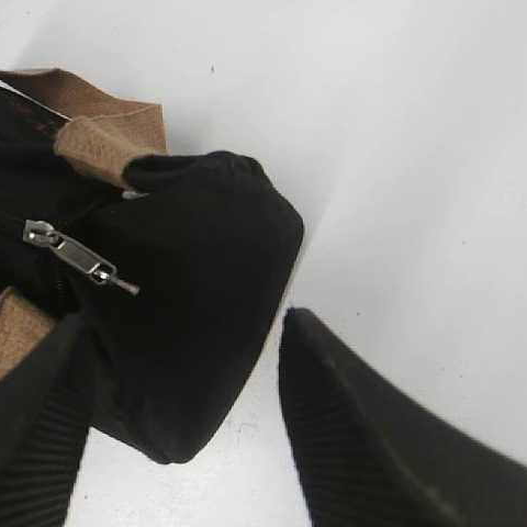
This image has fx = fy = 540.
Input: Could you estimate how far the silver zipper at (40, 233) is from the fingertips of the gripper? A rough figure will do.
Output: 7 cm
